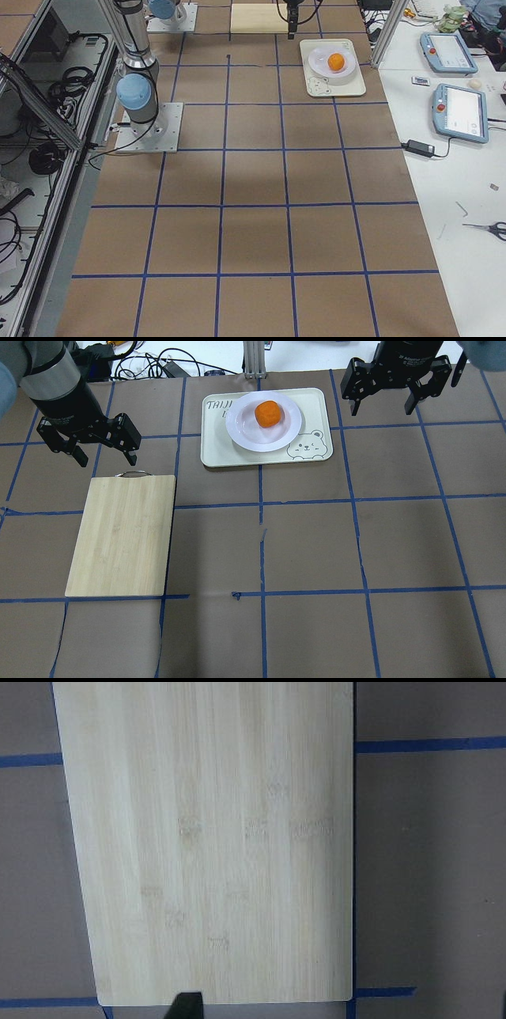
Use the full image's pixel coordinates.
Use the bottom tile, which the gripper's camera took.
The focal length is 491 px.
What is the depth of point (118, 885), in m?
0.436
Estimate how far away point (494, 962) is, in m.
0.472
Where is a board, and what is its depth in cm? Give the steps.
Position in the image: (209, 806)
Opposite edges: (72, 824), (353, 794)
Size in the image = √((353 − 72)² + (824 − 794)²) = 283 px
Actual size ≈ 24.3 cm
Distance = focal length × actual size ÷ size in the image = 491 × 24.3 ÷ 283 = 42.2 cm
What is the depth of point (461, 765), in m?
0.423
